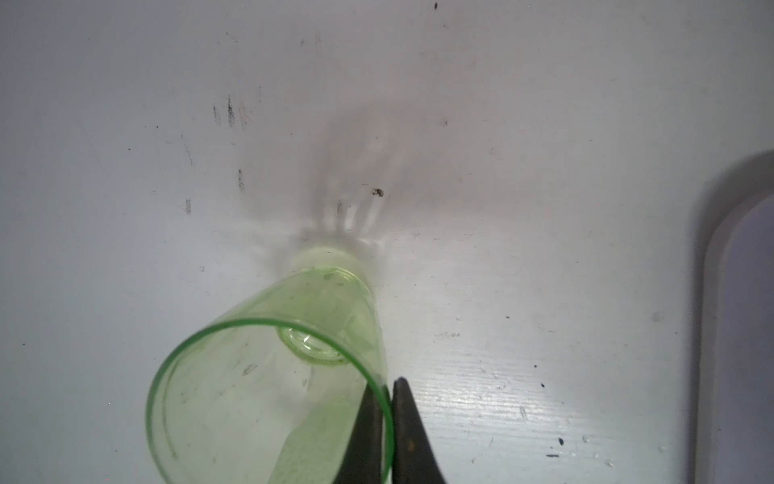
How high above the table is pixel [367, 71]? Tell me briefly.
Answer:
Measured up from the table, pixel [367, 71] is at 0 millimeters.
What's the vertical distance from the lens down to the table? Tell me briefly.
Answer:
The lens's height over the table is 150 millimeters.
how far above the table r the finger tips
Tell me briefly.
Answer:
To bring its tips level with the table, the hand must descend 64 millimeters.
